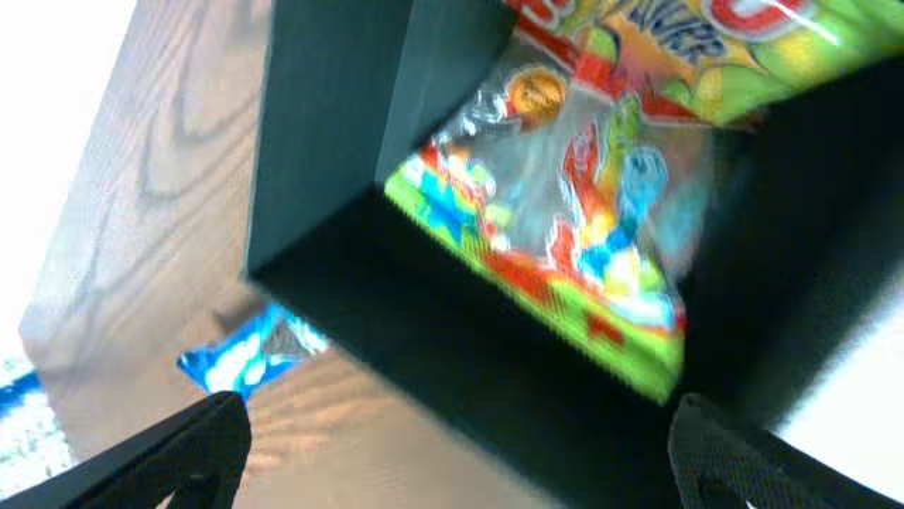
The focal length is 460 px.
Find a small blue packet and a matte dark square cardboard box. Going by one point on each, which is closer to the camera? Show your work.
Small blue packet: pixel (236, 365), depth ≈ 29.9 cm
Matte dark square cardboard box: pixel (377, 64), depth ≈ 22.0 cm
Compare the depths: 22.0 < 29.9
Answer: matte dark square cardboard box
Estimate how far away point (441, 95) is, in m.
0.221
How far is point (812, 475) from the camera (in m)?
0.062
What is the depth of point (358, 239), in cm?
25.4
